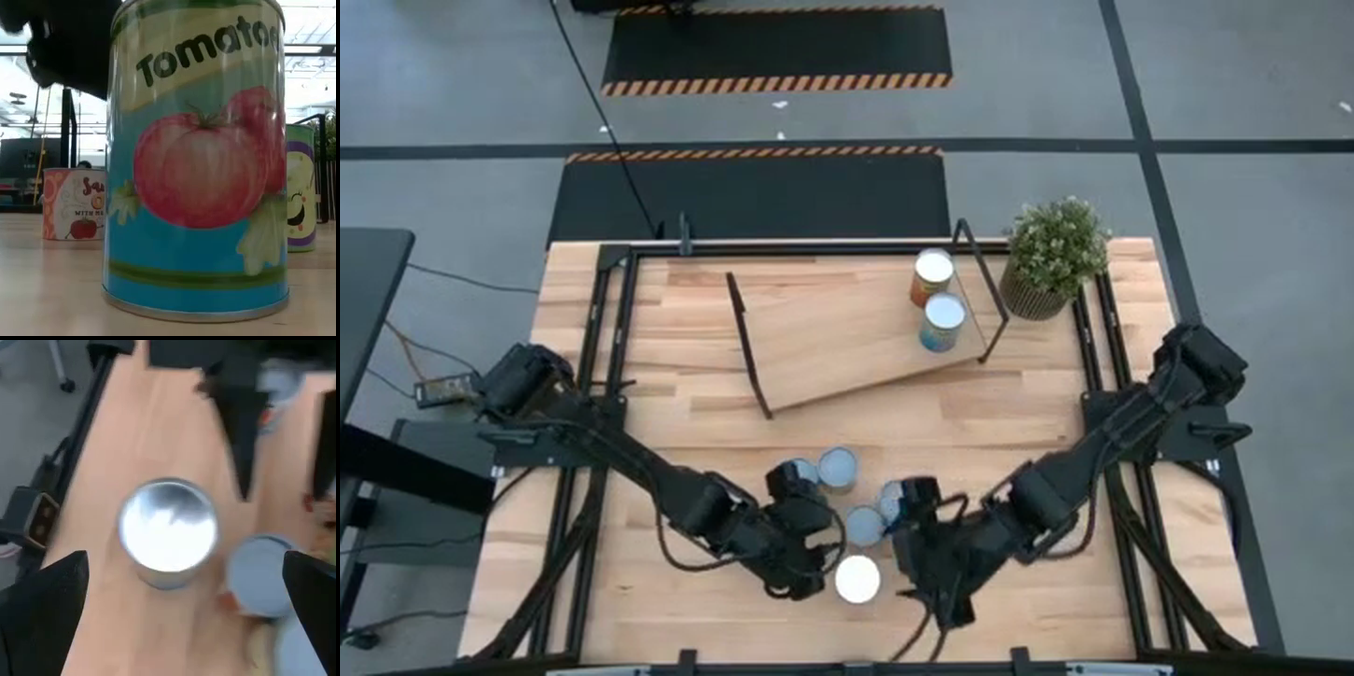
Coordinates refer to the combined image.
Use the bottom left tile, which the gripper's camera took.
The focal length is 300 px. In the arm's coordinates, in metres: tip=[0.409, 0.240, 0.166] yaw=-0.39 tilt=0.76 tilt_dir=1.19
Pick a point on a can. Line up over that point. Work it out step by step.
Can: at (166, 530)
Going straight down, the gripper lands at: (177, 606)
Offset right in the image ≈ -0.009 m
Offset up in the image ≈ 0.037 m
Image right, in the arm's axes = (cos(yaw), sin(yaw)) = (cos(-0.39), sin(-0.39)) = (0.925, -0.380)
Image up, in the arm's axes = (-sin(yaw), cos(yaw)) = (0.380, 0.925)
Move = offset right * image right + offset up * image up = -0.009 * (0.925, -0.380) + 0.037 * (0.380, 0.925) = (0.006, 0.038) m
Goal = tip + move = (0.409, 0.240) + (0.006, 0.038) = (0.415, 0.278) m
Length of the move = sqrt(0.006^2 + 0.038^2) = 0.038 m
Already lined up (within 0.02 m)? 0.038 >= 0.02, so no
